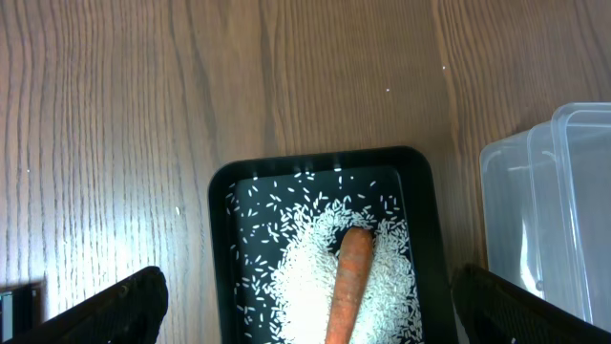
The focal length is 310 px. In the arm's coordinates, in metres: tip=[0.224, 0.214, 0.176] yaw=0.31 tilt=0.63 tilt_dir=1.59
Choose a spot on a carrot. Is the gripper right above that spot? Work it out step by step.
Carrot: pixel (357, 243)
Spot straight below the gripper: (264, 239)
Gap right in the image ≈ 0.077 m
Gap up in the image ≈ -0.002 m
Image right, in the arm's axes = (cos(yaw), sin(yaw)) = (cos(0.31), sin(0.31)) = (0.952, 0.305)
Image up, in the arm's axes = (-sin(yaw), cos(yaw)) = (-0.305, 0.952)
Move = gap right × image right + gap up × image up = 0.077 × (0.952, 0.305) + (-0.002) × (-0.305, 0.952) = (0.074, 0.022) m
Goal = tip + move = (0.224, 0.214) + (0.074, 0.022) = (0.298, 0.236) m
Distance to move = √(0.074² + 0.022²) = 0.077 m
Lined up (within 0.02 m)? 0.077 ≥ 0.02, so no
